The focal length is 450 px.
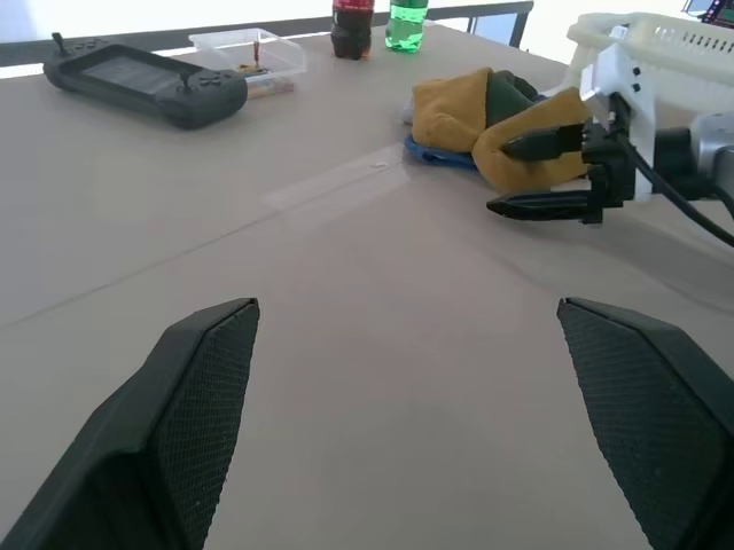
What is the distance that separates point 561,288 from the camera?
30.6 centimetres

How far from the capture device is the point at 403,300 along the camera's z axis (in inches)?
11.07

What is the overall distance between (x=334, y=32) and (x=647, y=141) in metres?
0.497

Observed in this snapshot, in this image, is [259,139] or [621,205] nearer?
[621,205]

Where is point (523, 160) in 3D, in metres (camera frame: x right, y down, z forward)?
(0.134, -0.104, 0.391)

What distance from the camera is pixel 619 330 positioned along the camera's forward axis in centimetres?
7.7

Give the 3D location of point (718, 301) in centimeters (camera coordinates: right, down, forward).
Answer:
(24.4, 1.5, 31.2)

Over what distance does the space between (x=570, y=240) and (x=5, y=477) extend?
1.207 ft

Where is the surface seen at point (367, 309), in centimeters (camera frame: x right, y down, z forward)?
(-0.1, 1.8, 27.2)

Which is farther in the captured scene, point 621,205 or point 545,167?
point 545,167

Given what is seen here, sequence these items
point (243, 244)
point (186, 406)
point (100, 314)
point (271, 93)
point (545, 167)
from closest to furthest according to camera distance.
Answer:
point (186, 406) → point (100, 314) → point (243, 244) → point (545, 167) → point (271, 93)

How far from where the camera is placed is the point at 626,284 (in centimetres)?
31.6

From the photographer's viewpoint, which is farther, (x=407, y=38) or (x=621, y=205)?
(x=407, y=38)

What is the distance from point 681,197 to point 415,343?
0.204 metres

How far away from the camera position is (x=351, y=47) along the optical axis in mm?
652

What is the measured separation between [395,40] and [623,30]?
32.3 centimetres

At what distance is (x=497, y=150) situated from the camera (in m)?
0.395

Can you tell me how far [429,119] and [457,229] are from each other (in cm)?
13.4

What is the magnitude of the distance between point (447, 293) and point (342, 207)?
0.387ft

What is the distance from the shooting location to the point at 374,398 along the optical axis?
22.4 centimetres

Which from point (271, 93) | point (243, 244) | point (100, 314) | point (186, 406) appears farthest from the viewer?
point (271, 93)

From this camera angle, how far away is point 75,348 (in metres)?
0.230

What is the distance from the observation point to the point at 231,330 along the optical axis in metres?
0.085
